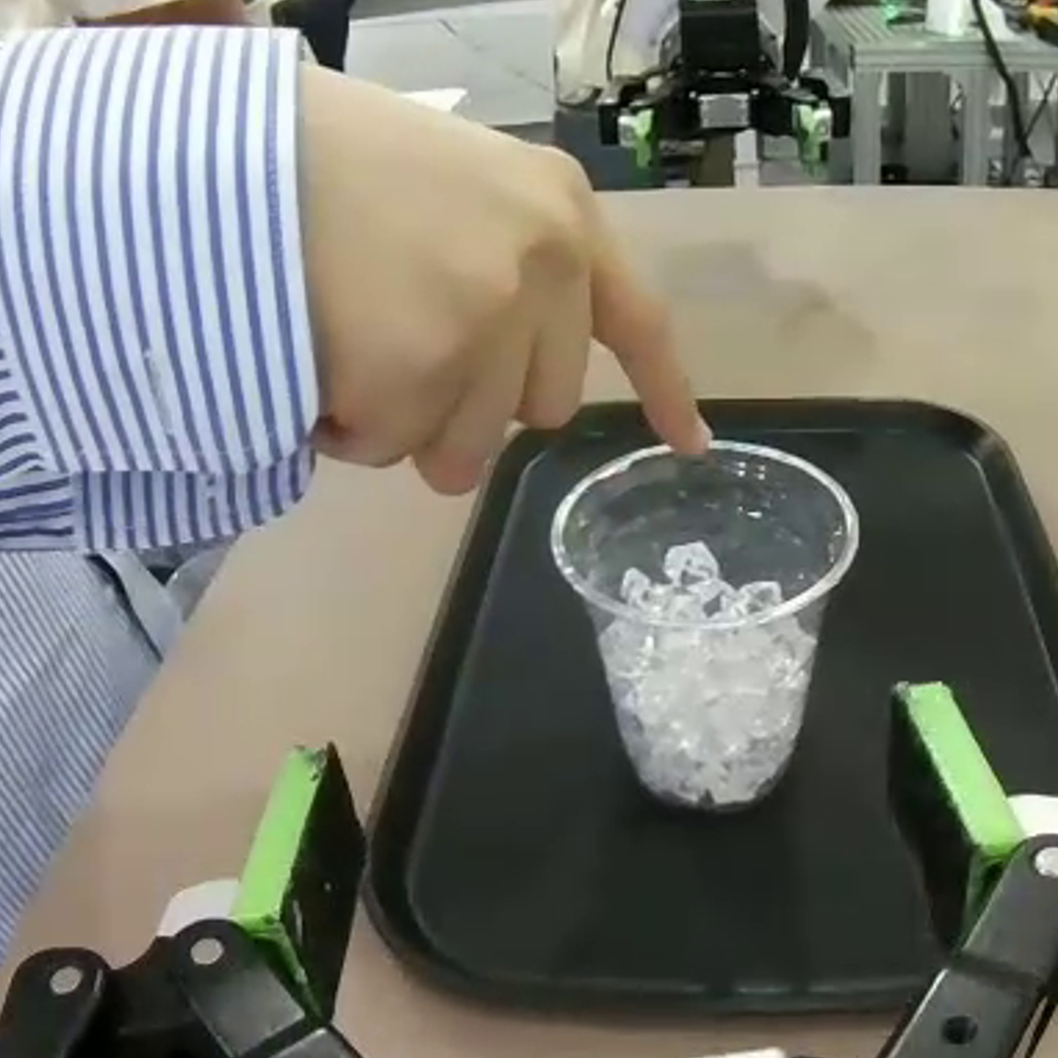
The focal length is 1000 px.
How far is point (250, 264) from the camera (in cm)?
16.0
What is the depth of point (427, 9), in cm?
298.8
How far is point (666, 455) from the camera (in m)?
0.332
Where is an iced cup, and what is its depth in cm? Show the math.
Location: (707, 566)
Edges: (634, 766), (733, 443)
Apparent span = sqrt((733 - 634)^2 + (766 - 443)^2) = 338 px
Actual span: about 11.7 cm
Distance from the camera = focal length * actual span / apparent span = 1000 * 11.7 / 338 = 34.6 cm
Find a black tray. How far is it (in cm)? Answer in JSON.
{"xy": [533, 884], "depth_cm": 32.1}
